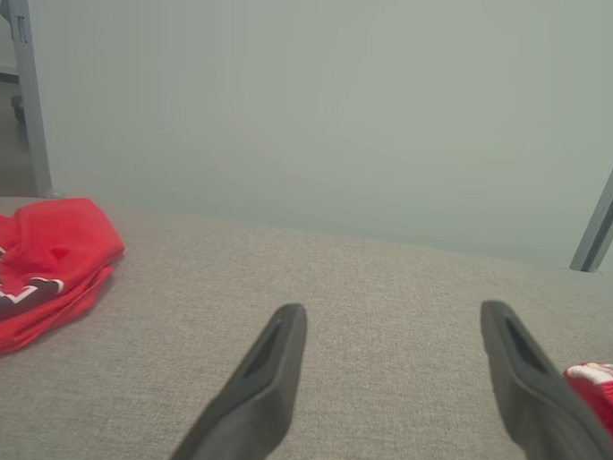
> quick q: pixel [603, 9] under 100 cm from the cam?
Yep.
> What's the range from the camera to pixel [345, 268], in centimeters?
40.5 cm.
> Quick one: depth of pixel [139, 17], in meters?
0.706 m.
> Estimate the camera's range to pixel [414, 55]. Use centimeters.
68.0 cm.
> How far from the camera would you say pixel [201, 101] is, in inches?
29.3 in.
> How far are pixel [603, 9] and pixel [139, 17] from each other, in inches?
26.6 in.
